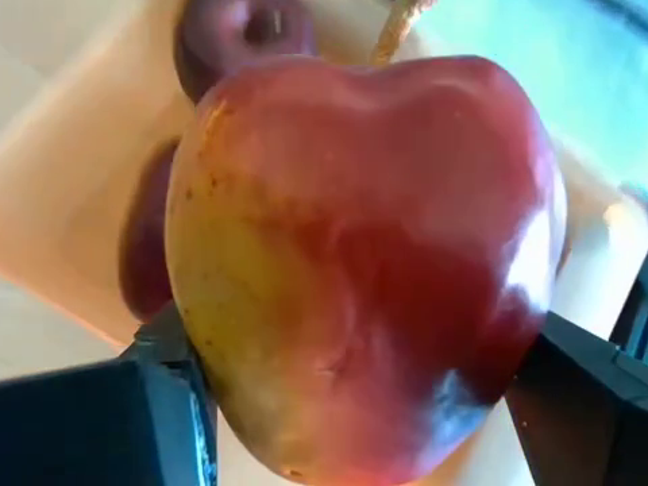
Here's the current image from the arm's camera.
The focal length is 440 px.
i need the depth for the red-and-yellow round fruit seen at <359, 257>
6.5 cm

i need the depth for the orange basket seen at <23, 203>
22.7 cm

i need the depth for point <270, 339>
7.3 cm

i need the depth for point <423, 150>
6.6 cm

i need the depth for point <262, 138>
6.7 cm

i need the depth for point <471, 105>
6.8 cm

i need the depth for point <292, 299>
6.9 cm

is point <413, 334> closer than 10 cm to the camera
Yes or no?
Yes

